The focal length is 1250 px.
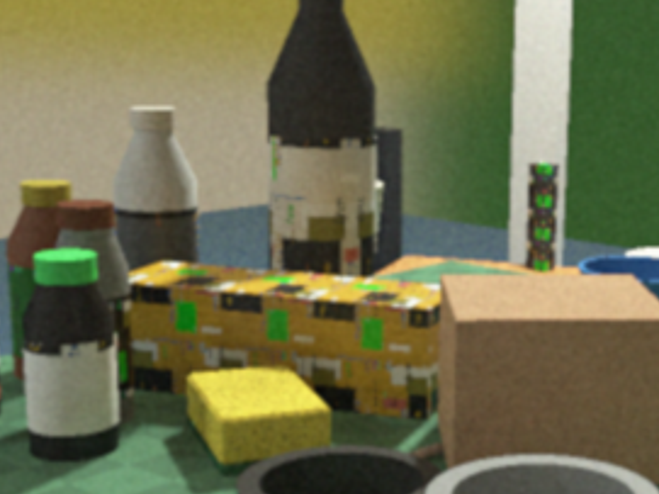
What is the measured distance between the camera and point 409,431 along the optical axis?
2.393 feet

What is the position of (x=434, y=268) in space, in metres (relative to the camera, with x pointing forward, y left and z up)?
(1.202, -0.100, -0.021)

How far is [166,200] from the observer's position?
893mm

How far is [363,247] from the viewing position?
91.0 cm

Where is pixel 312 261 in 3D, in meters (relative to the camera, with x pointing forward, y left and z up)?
(0.899, 0.011, -0.011)

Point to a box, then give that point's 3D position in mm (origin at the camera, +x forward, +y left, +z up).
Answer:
(293, 329), at (772, 21, -50)

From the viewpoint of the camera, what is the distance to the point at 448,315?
2.187 feet

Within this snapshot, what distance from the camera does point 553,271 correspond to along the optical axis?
7.674 ft

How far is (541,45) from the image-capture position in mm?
2914

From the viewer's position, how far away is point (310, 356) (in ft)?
2.528

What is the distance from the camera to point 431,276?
3.832ft
